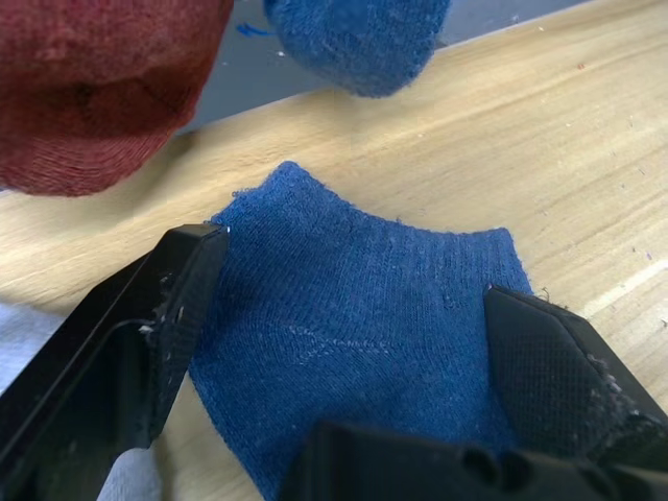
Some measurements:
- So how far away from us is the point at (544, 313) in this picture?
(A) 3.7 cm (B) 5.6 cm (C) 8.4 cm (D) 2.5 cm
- C
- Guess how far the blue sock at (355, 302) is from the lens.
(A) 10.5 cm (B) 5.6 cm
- A
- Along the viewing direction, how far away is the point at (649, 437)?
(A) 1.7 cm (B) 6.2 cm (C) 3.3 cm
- B
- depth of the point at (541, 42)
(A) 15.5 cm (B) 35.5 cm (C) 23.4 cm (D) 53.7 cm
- A
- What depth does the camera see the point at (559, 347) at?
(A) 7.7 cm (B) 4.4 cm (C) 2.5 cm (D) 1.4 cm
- A
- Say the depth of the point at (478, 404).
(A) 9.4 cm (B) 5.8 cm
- A
